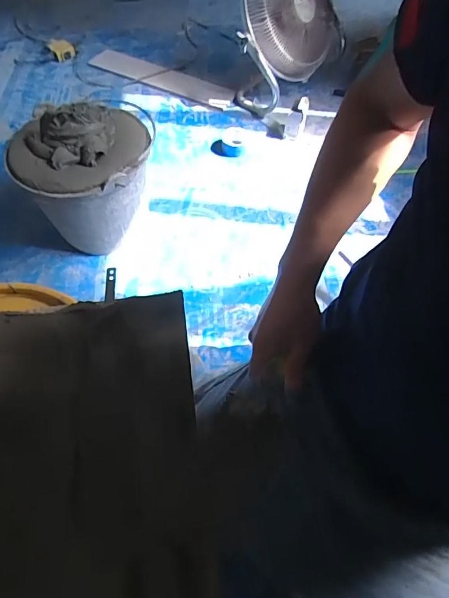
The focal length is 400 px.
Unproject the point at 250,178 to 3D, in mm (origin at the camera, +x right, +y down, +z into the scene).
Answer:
(77, -352, 1183)

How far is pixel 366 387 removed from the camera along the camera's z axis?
0.538 meters

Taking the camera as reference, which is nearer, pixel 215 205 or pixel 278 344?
pixel 278 344

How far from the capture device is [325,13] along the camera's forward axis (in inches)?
52.69

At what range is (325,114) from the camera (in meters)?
1.331

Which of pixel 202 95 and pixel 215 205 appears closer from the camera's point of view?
pixel 215 205

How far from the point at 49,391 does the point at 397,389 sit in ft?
1.436

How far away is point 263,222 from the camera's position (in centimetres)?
109.9

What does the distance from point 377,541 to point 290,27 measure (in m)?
1.347

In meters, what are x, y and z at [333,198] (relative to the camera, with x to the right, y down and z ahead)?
(0.122, -0.112, 0.452)

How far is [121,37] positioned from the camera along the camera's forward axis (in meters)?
1.606

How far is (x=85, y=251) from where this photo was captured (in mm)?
1023

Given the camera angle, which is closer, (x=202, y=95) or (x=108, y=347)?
(x=108, y=347)

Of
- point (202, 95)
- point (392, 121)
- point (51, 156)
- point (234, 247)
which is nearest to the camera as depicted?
point (392, 121)

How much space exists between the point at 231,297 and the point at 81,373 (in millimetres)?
516

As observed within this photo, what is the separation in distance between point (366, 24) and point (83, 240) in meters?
1.440

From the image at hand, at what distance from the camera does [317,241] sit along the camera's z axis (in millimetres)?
463

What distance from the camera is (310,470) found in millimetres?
510

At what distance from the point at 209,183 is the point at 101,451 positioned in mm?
869

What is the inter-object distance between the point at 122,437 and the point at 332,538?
27.4 centimetres

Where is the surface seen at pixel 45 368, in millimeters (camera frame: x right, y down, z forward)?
(-216, 84, 490)

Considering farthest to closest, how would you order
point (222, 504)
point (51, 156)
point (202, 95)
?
point (202, 95) > point (51, 156) > point (222, 504)

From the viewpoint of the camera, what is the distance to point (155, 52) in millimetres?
1548
